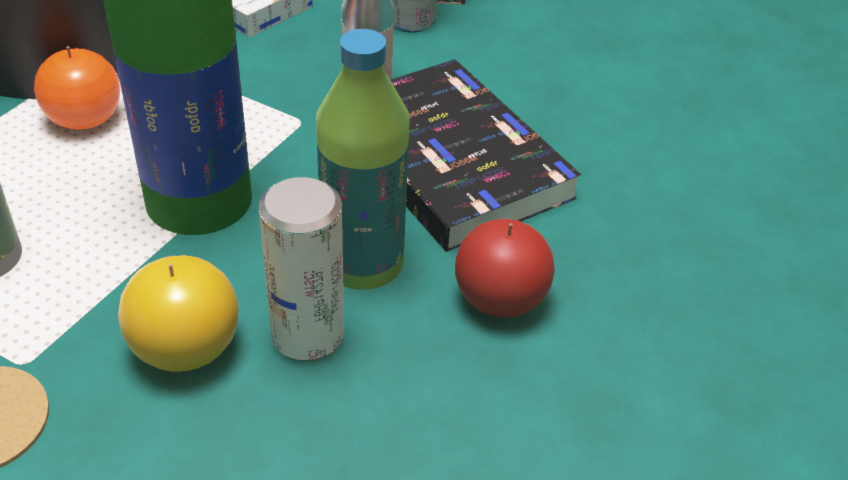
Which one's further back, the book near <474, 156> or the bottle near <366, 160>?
The book is deeper.
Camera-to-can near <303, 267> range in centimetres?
Looks like 64.1cm.
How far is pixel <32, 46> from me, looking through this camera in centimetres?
Looks like 88.0cm.
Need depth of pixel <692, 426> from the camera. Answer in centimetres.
Roughly 68.6cm from the viewpoint.
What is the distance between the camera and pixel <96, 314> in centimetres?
I'd estimate 73.5cm.
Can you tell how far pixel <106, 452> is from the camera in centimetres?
65.0cm.
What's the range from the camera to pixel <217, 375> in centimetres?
About 69.9cm from the camera.
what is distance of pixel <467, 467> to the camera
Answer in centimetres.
Depth: 65.4cm.
